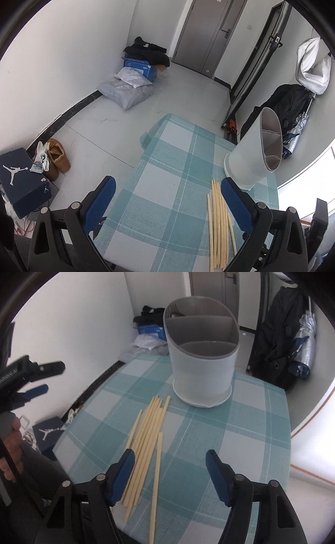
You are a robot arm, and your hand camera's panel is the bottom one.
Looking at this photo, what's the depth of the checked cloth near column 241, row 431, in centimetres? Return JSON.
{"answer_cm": 19}
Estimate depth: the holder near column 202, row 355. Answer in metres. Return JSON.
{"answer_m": 0.15}
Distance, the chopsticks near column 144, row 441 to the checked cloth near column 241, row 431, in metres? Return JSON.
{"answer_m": 0.16}
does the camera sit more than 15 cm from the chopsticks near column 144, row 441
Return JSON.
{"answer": true}
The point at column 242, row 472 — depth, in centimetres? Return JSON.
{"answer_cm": 15}
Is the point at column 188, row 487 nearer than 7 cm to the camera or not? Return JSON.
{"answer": false}
